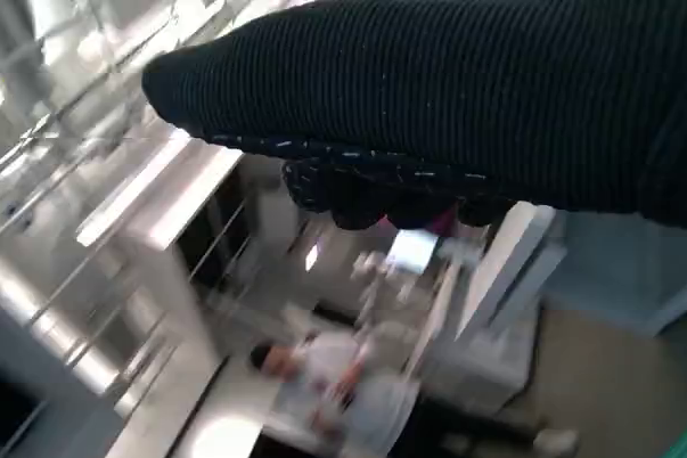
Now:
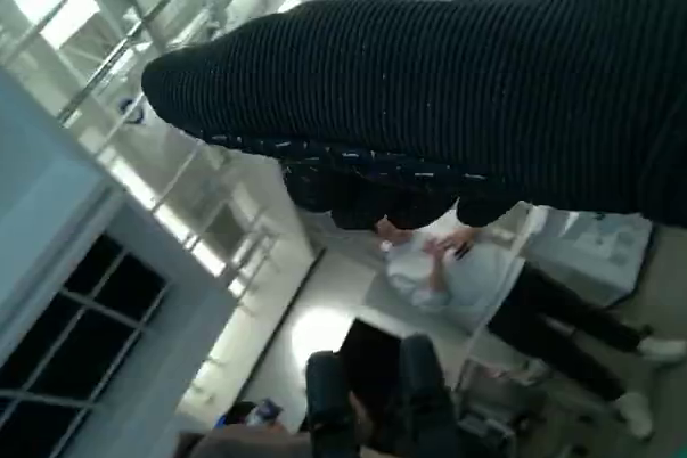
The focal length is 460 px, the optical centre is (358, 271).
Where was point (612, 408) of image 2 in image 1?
out of view
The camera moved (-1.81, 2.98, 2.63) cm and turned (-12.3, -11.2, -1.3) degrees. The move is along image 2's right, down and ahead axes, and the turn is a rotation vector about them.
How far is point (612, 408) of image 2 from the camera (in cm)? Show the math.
Same point in image 1: out of view, so can't triangulate
Depth by eye ≈ 152.4 cm
